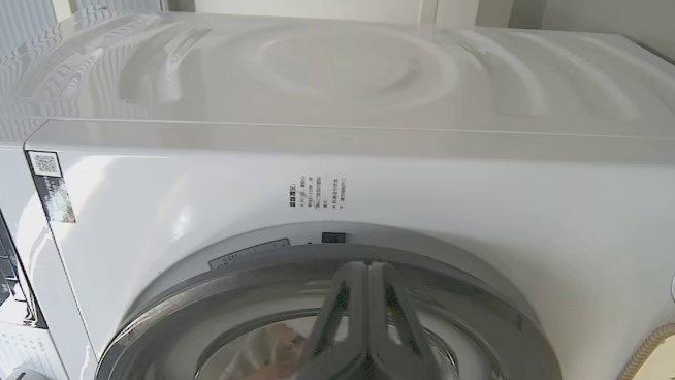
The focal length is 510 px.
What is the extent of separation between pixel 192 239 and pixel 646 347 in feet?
1.434

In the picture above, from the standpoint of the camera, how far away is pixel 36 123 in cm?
39.9

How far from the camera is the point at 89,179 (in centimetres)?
38.2

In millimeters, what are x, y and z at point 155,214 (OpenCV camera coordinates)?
(-142, 19, 399)

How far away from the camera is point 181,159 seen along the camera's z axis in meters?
0.374

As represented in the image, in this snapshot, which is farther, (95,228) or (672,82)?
(672,82)

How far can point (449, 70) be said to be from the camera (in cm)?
52.3

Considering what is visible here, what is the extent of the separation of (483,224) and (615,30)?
0.497 meters

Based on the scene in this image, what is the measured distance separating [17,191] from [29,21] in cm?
86.1

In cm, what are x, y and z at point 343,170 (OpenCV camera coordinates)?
(0.5, -1.4, 37.8)

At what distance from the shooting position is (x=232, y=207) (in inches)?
15.63

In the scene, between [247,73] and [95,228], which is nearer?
[95,228]

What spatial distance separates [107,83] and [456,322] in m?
0.380

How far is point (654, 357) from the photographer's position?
470mm

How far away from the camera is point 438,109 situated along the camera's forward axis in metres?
0.439

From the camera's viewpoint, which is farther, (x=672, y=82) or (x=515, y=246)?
(x=672, y=82)

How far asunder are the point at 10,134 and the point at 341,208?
257 mm

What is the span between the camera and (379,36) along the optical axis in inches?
24.17

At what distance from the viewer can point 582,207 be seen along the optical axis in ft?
1.299

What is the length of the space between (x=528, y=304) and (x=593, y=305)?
8.9cm

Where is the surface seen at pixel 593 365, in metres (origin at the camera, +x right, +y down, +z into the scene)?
(0.263, 0.180, 0.504)
